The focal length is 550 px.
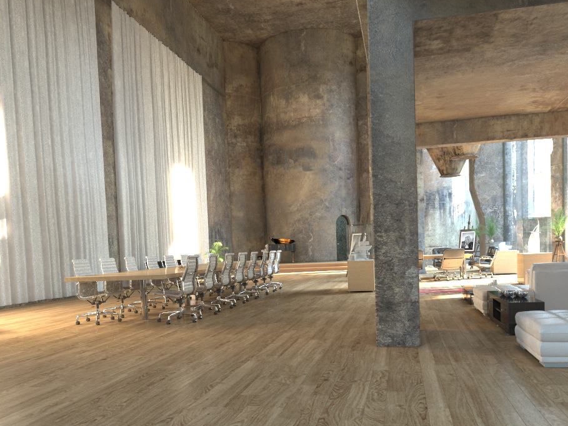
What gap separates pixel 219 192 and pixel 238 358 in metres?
21.7

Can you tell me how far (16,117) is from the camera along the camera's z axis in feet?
41.3

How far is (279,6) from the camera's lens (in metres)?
25.3

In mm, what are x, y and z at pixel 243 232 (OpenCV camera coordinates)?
(-2104, 999, 28499)

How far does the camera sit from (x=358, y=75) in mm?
29153

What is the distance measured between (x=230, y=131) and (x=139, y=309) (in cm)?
1917

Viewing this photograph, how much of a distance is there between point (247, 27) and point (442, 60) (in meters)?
20.0

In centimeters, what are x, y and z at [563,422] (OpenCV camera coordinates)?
(161, 120, 306)

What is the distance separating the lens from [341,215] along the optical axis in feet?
91.2

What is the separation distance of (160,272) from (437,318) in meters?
4.29

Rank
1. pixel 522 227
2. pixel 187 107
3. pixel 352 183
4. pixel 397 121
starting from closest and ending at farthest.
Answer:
pixel 397 121 → pixel 187 107 → pixel 352 183 → pixel 522 227

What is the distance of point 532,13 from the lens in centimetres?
572

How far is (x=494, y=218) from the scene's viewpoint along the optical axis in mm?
18884

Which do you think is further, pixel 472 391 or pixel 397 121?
pixel 397 121

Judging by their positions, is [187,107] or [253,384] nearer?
[253,384]

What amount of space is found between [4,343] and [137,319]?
7.75ft

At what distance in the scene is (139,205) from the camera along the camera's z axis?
17914 mm

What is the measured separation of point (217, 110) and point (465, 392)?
2465cm

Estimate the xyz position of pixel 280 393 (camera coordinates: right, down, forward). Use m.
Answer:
(-0.03, 1.32, 3.90)

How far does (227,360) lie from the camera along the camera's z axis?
5.18 meters

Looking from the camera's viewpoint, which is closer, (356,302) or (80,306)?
(356,302)

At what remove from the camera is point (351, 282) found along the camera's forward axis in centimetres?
1245

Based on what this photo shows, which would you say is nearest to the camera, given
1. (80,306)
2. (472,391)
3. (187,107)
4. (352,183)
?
(472,391)
